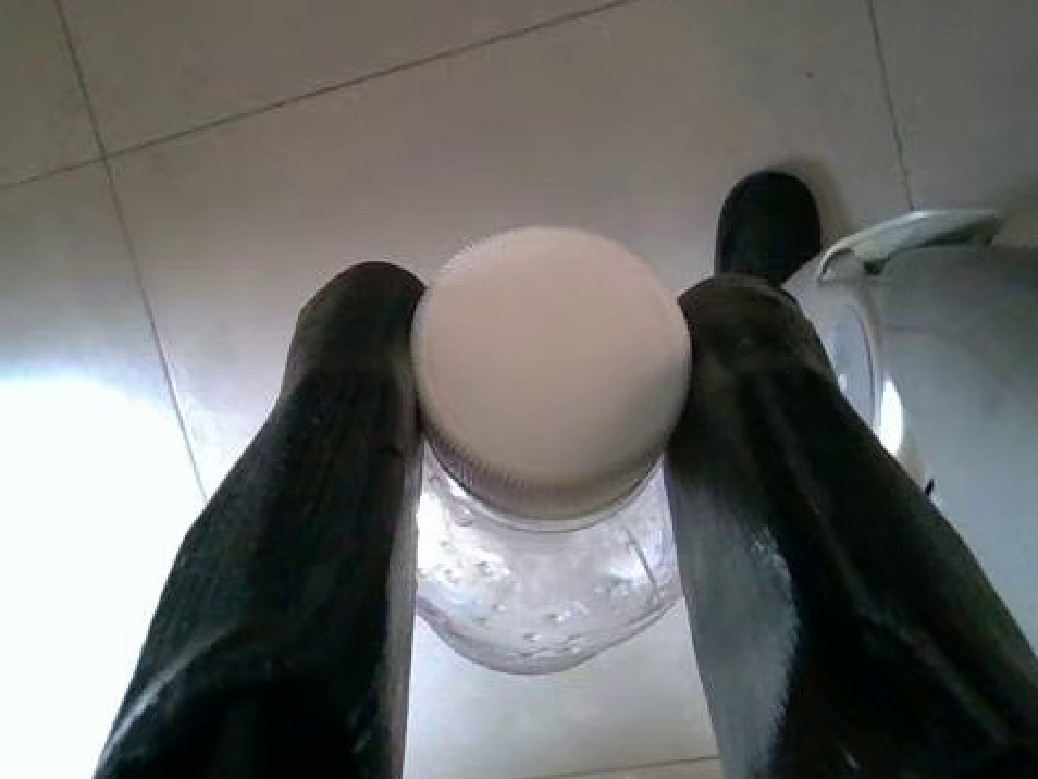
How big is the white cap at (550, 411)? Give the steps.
True size ≈ 3.0 cm
Edges: (550, 229), (550, 518)
Size in pixels = 518 - 229 = 289 px
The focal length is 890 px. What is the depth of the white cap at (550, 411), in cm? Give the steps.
Depth = focal length * true size / size in pixels = 890 * 3.0 / 289 = 9.2 cm
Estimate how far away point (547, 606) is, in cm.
11.2
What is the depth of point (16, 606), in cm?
80.2
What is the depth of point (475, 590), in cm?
10.8
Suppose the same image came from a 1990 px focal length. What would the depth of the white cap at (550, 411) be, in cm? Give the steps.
Depth = focal length * true size / size in pixels = 1990 * 3.0 / 289 = 20.7 cm
